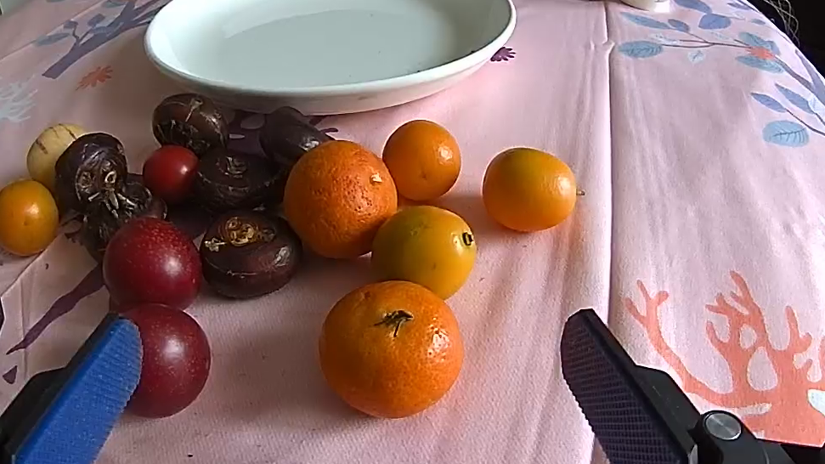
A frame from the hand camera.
Prompt: Which vertical line of a 3x3 composition grid lies farther from the red cherry tomato near x=172, y=167: left or right? Return JSON.
Response: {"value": "right"}

Prompt: If this photo were mirrored by mistake, on which side of the large orange near x=390, y=348 would the red cherry tomato near x=172, y=167 appear, right or left? Return JSON.
Response: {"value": "right"}

Prompt: If pixel rows were numbered from the bottom of the photo upward, which of the red cherry tomato near x=172, y=167 or the large orange near x=390, y=348 would sit on a higher-numbered row? Return JSON.
Response: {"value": "the red cherry tomato"}

Prompt: With pixel rows counted downward from the top edge, which has the smaller row number, the large orange near x=390, y=348 or the red cherry tomato near x=172, y=167? Return JSON.
Response: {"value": "the red cherry tomato"}

